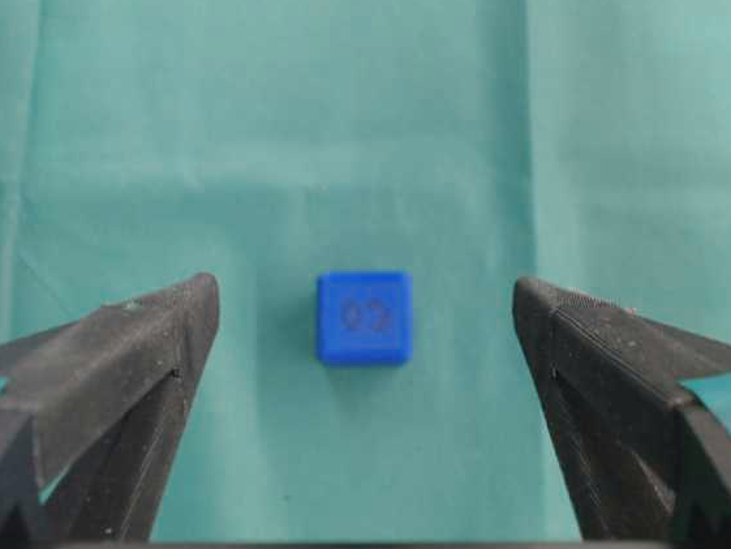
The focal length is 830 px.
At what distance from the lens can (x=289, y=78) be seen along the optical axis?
1.368 feet

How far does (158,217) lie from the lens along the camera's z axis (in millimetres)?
405

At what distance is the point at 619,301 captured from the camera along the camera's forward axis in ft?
1.302

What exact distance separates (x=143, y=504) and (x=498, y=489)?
0.277 m

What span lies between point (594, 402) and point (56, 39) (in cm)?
37.3

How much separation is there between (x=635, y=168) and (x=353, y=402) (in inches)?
7.04

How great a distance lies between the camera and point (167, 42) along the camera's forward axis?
0.418 metres

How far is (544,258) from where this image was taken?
401mm

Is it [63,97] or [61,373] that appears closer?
[61,373]

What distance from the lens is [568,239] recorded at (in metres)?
0.402

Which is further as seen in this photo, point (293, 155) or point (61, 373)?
point (293, 155)

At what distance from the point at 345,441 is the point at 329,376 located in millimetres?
31

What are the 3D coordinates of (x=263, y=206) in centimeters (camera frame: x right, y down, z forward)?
(-5.0, -3.3, 40.9)

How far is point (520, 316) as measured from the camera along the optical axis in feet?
0.525

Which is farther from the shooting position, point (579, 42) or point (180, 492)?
point (579, 42)

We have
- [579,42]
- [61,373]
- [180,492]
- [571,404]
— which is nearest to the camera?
[61,373]

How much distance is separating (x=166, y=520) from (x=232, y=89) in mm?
210

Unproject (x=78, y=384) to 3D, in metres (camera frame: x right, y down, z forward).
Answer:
(-0.035, 0.013, 0.100)

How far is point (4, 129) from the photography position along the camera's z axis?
40.5 centimetres

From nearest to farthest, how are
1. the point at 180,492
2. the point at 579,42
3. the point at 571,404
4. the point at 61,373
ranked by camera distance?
the point at 61,373, the point at 571,404, the point at 180,492, the point at 579,42

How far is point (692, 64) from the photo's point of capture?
0.418 meters

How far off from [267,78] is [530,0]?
140mm

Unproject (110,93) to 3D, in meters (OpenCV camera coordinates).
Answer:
(-0.128, -0.091, 0.411)
